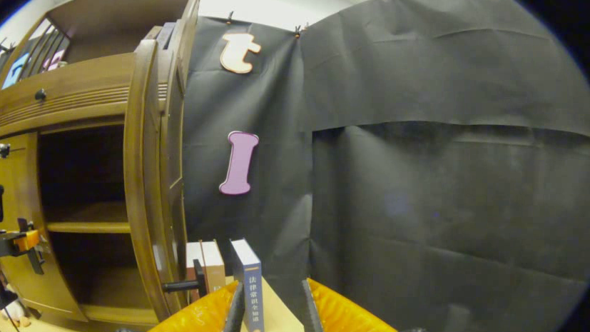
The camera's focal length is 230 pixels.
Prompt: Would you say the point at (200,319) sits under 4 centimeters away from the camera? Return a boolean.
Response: False

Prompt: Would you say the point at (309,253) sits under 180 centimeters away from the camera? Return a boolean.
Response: True

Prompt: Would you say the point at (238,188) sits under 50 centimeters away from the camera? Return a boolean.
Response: False

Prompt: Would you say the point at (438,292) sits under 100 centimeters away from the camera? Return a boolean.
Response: True

